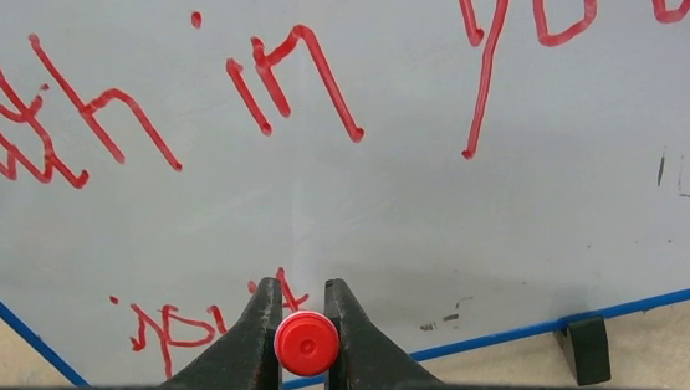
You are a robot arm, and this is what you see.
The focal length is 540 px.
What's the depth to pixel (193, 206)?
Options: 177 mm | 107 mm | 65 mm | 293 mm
177 mm
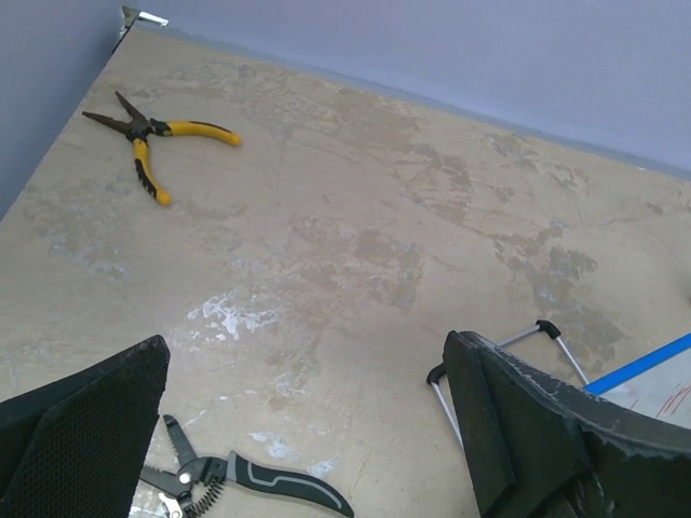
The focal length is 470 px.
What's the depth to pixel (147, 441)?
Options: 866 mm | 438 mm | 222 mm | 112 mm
112 mm
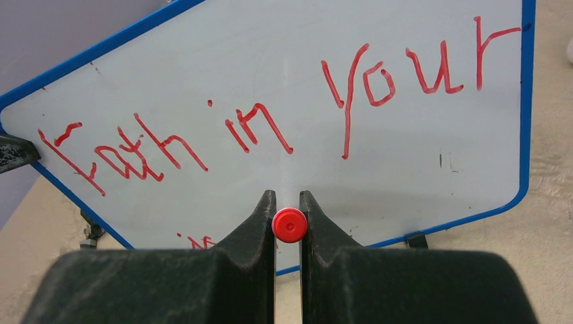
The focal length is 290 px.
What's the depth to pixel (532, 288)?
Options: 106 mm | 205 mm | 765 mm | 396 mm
205 mm
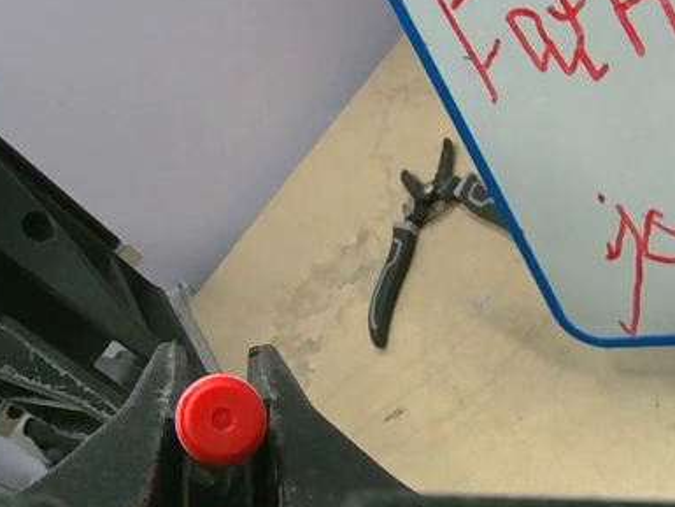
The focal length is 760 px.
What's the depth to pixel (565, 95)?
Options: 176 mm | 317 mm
317 mm
